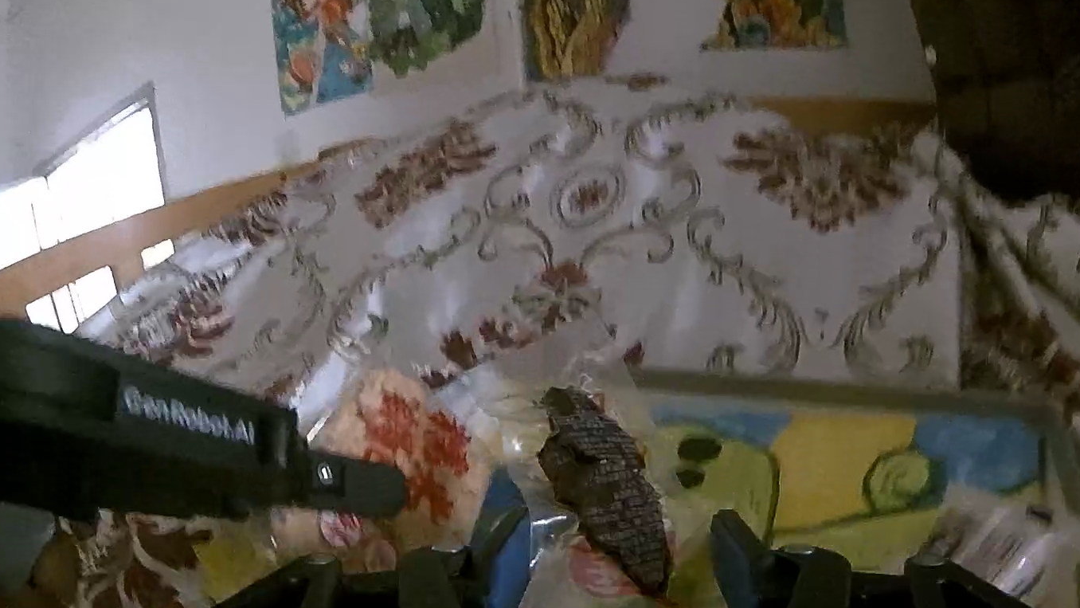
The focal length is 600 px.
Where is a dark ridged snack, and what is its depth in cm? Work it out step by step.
Position in the image: (609, 492)
Edges: (567, 509), (645, 473)
Span in the image = sqrt((645 - 567)^2 + (509 - 473)^2) = 86 px
Physical span ≈ 2.2 cm
Distance = focal length * physical span / span in the image = 600 * 2.2 / 86 = 15.3 cm
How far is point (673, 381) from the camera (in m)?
0.359
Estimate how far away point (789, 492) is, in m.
0.279
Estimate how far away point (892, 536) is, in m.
0.236
